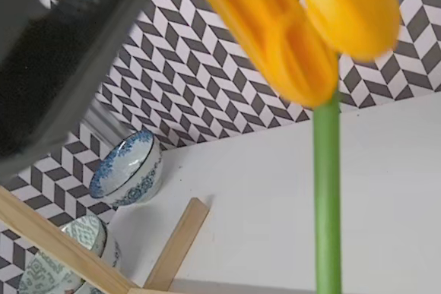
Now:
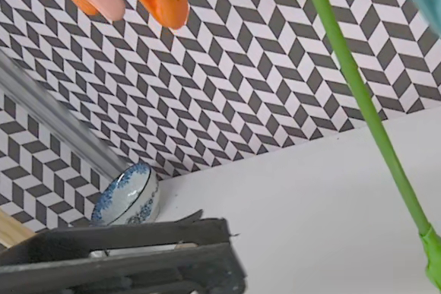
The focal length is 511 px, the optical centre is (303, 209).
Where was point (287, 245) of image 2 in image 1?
[299, 230]
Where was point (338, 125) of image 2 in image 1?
[358, 101]
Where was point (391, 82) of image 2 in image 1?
[420, 56]
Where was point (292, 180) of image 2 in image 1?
[306, 161]
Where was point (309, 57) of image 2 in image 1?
hidden
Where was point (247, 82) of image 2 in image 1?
hidden
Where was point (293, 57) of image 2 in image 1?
hidden
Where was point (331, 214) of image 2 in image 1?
[349, 199]
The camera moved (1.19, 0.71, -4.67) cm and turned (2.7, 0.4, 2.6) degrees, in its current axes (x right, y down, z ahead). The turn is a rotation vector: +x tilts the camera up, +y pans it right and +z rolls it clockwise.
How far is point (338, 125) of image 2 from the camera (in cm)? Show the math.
In image 1: (358, 101)
Lens distortion: small, but non-square pixels can throw off triangulation
Depth by eye ≈ 64.3 cm
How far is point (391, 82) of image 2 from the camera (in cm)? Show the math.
In image 1: (420, 56)
Lens distortion: small, but non-square pixels can throw off triangulation
Depth by eye ≈ 57.9 cm
